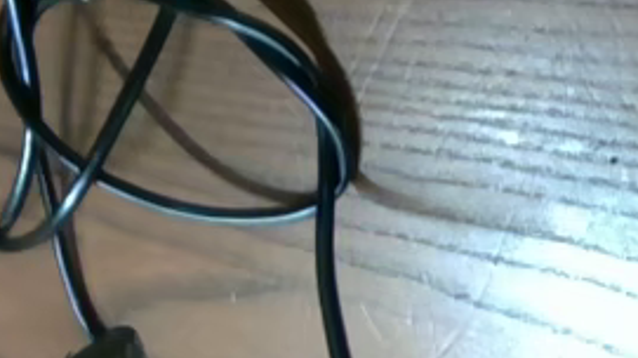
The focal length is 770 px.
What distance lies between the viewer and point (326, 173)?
18.4cm

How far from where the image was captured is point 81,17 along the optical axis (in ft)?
0.695

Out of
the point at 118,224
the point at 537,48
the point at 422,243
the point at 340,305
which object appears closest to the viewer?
the point at 537,48

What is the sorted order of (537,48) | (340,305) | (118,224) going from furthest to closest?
(118,224), (340,305), (537,48)

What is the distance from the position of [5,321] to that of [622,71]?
0.767 ft

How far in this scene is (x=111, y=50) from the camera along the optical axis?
8.30 inches

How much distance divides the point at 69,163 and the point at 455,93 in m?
0.121

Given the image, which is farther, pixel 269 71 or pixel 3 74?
pixel 3 74

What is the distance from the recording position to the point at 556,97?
0.152 metres

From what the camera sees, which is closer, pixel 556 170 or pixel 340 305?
pixel 556 170

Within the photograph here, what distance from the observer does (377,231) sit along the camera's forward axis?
0.617 feet

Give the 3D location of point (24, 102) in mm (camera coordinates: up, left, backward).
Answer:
(22, 82, -222)

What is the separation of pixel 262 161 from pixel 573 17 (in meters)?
0.088

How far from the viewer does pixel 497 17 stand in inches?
5.98

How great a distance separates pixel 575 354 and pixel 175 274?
117 millimetres

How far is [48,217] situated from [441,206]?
0.433 ft

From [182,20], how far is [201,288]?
0.079 m

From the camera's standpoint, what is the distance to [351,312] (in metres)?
0.202

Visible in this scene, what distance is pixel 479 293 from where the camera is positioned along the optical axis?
18.0 centimetres

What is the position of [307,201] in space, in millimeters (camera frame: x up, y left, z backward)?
(-5, 2, -196)

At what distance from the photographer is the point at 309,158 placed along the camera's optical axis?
0.624 ft

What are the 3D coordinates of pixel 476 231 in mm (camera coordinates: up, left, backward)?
(-12, -36, -174)
